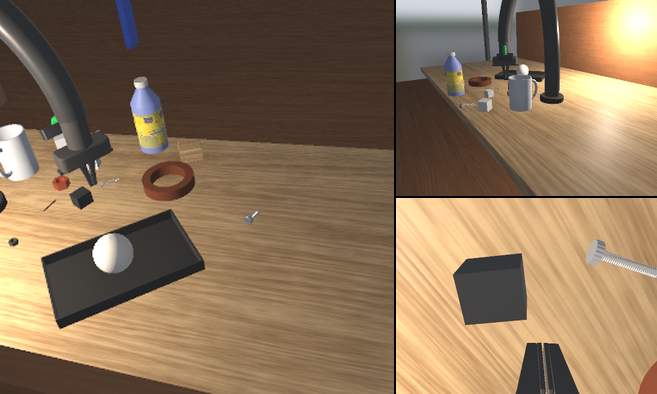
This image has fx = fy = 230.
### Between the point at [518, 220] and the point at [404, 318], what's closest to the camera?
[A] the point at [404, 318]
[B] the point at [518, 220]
B

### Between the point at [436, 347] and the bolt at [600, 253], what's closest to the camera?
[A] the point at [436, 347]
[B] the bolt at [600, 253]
B

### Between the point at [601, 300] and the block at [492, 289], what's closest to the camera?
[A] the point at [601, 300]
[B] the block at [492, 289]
B

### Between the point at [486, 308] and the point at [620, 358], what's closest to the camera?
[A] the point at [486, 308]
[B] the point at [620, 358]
A

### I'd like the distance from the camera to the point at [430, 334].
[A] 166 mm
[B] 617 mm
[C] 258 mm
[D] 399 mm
A

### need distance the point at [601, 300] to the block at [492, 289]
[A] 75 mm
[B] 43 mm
A

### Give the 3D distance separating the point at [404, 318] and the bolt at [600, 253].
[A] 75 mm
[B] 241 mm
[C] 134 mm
C

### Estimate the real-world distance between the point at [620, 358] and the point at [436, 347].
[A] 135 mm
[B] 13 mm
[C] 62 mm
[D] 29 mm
A

